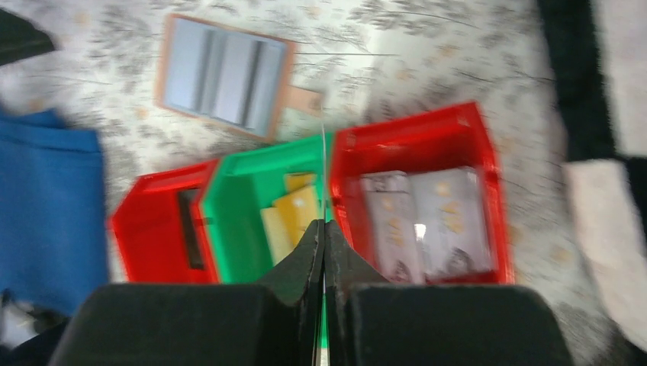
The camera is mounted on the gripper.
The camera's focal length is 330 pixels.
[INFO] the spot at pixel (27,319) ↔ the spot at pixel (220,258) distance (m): 0.441
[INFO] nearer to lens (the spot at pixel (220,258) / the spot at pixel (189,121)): spot at pixel (220,258)
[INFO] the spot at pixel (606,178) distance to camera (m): 0.198
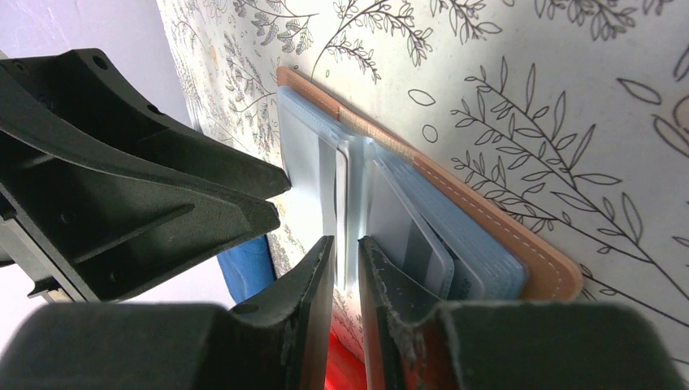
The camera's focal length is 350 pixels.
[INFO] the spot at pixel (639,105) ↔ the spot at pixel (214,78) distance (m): 0.324
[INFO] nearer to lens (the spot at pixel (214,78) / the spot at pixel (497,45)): spot at pixel (497,45)
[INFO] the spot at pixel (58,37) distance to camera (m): 0.430
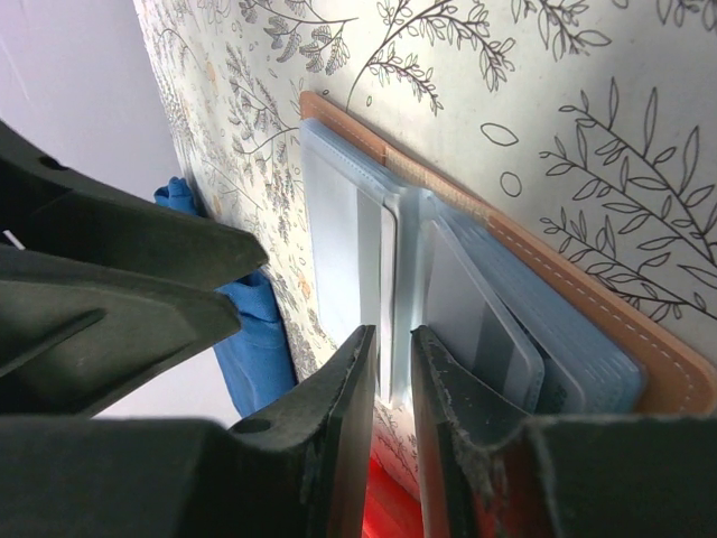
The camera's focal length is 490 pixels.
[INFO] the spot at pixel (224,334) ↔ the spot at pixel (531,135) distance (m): 0.099
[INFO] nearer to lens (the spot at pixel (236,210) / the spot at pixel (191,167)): spot at pixel (236,210)
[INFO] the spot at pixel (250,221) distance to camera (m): 0.342
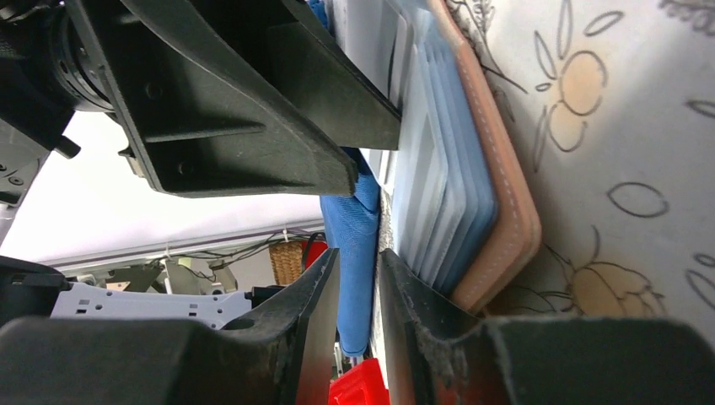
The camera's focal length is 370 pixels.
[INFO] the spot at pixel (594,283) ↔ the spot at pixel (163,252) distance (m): 0.874
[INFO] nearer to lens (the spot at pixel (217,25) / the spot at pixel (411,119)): spot at pixel (411,119)
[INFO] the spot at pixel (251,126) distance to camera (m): 0.122
